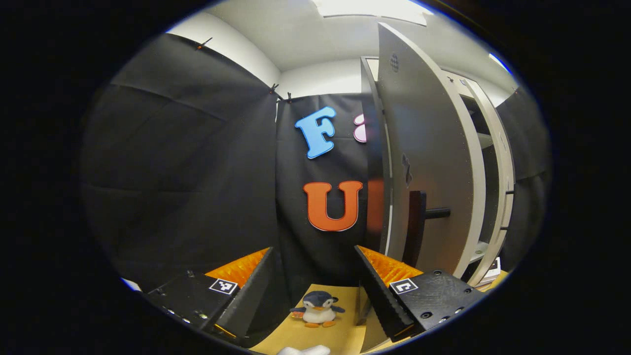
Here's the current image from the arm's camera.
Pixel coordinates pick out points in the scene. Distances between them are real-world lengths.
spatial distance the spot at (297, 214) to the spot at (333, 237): 0.26 m
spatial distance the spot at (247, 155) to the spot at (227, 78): 0.45 m
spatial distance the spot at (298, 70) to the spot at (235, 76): 1.16 m
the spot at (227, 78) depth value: 0.50 m
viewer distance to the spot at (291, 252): 0.90 m
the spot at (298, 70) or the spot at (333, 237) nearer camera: the spot at (333, 237)
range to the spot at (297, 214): 0.91 m
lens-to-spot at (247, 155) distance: 0.70 m
